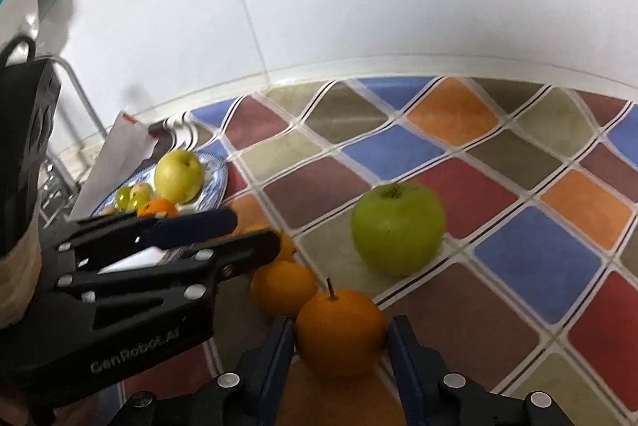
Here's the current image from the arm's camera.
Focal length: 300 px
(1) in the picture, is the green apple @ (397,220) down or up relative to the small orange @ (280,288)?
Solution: up
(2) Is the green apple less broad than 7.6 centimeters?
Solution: yep
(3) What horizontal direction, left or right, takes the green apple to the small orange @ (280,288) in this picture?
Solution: left
